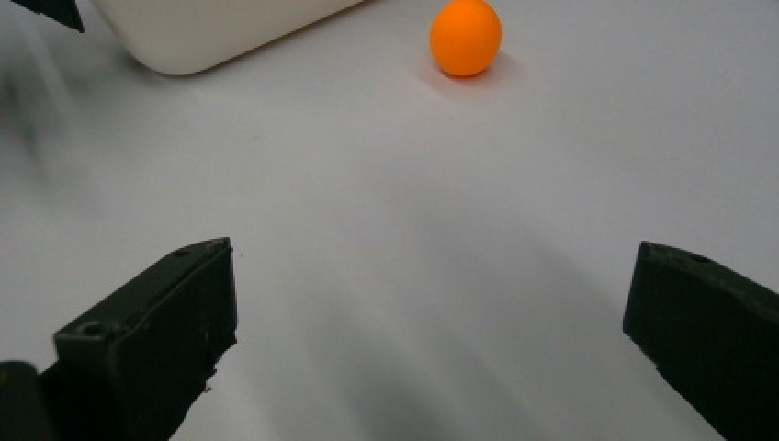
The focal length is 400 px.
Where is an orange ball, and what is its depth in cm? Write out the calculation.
Pixel: (465, 37)
Edges: (430, 39), (502, 39)
Size in pixels = 502 - 430 = 72 px
Actual size: about 3.9 cm
Depth = focal length * actual size / size in pixels = 400 * 3.9 / 72 = 21.7 cm
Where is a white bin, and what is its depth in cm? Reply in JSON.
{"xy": [212, 28], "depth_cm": 23.2}
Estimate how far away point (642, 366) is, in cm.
13.5
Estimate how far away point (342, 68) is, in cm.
25.0
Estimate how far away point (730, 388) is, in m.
0.068
